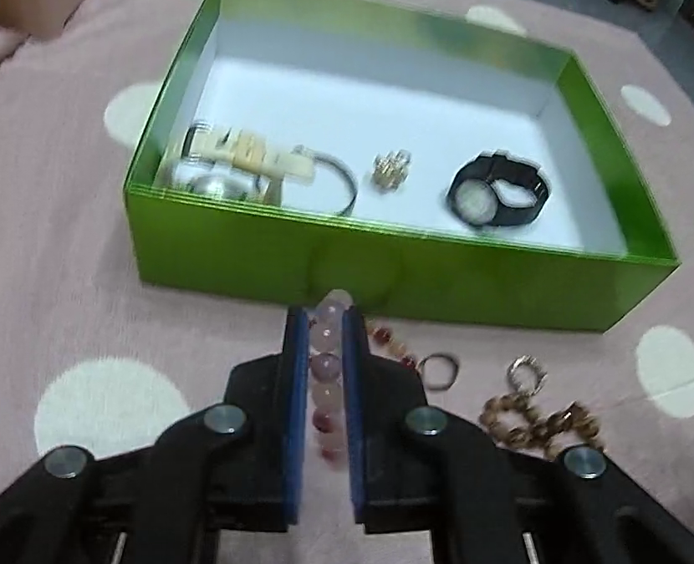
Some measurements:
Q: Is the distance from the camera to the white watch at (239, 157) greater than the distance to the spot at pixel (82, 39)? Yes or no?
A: no
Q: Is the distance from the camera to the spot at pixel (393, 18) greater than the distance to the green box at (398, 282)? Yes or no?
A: yes
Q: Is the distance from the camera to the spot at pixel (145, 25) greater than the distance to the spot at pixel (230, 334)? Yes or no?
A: yes
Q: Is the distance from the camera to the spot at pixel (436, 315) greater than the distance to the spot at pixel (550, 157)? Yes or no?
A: no
